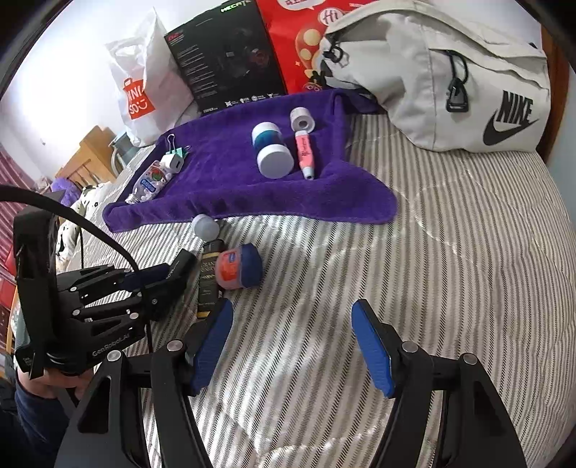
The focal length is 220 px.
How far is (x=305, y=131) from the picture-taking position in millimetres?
249

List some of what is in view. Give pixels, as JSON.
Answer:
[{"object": "grey Nike bag", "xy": [449, 75]}]

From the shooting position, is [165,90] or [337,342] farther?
[165,90]

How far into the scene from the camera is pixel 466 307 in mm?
122

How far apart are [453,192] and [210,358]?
0.779 feet

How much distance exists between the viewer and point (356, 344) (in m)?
0.134

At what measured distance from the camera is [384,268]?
0.513 ft

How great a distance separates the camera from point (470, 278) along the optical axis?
0.132 meters

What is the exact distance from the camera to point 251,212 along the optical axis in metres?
0.208

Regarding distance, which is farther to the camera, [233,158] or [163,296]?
[233,158]

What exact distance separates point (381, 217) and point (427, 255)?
4.9cm

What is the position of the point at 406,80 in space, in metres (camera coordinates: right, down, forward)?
(0.114, -0.164, 0.153)

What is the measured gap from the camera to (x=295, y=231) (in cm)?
19.3

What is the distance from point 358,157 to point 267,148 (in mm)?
101

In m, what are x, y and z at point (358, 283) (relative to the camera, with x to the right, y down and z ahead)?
(0.048, 0.028, 0.156)

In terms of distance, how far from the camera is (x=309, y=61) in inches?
9.94

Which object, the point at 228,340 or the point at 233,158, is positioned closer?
the point at 228,340

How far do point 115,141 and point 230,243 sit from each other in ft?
1.981
